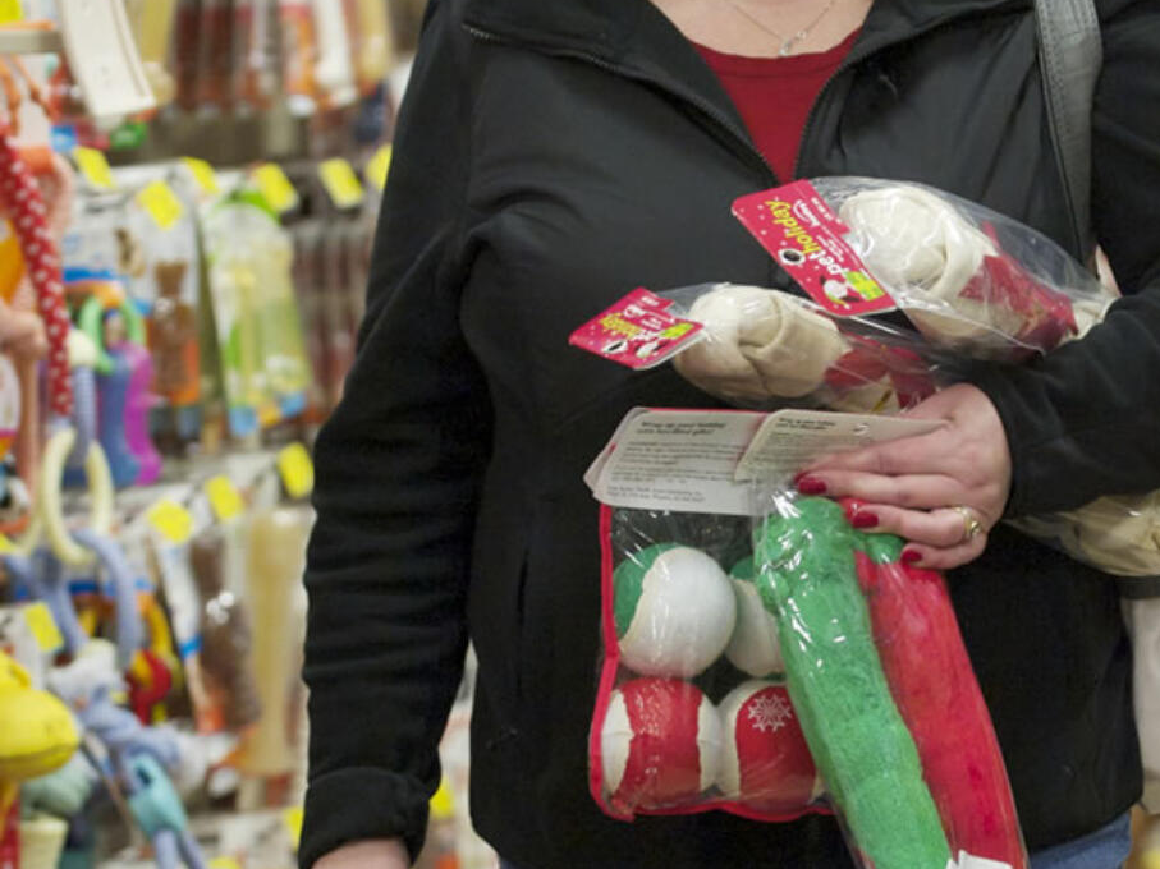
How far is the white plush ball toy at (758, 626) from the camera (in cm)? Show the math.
Opposite edges: (741, 560), (759, 680)
Physical size ≈ 6.6 cm
Apparent size = √((759 - 741)² + (680 - 560)²) = 121 px
Focal length ≈ 5520 px
Depth = focal length × physical size / apparent size = 5520 × 6.6 / 121 = 301.1 cm
